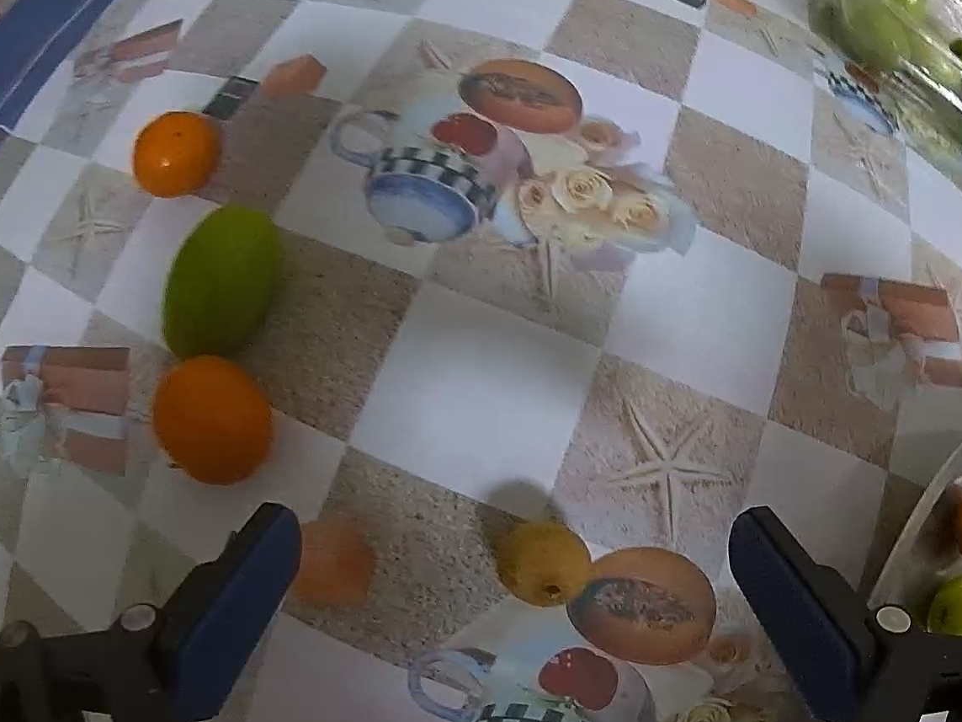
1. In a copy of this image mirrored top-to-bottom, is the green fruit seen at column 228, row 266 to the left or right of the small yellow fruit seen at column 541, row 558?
left
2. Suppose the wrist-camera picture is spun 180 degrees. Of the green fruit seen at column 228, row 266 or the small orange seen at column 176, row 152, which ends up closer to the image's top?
the green fruit
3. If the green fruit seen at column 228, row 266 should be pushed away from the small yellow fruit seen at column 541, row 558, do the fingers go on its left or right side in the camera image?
right
